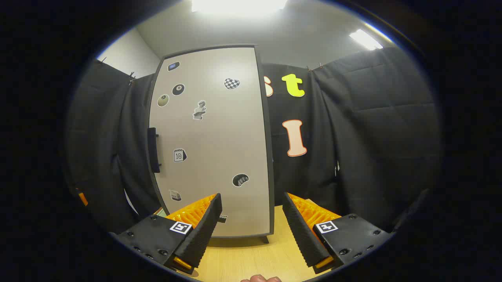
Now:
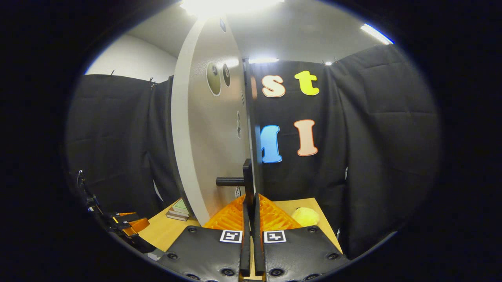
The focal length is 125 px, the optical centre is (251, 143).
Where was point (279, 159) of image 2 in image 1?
hidden
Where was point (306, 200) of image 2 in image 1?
hidden
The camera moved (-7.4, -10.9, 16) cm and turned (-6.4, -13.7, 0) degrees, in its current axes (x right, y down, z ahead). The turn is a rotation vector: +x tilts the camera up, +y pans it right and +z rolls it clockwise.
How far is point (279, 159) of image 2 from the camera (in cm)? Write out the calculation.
Same point in image 1: hidden, so can't triangulate
Depth ≈ 89.5 cm
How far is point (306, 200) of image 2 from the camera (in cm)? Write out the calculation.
Same point in image 1: hidden, so can't triangulate
Depth ≈ 81.0 cm
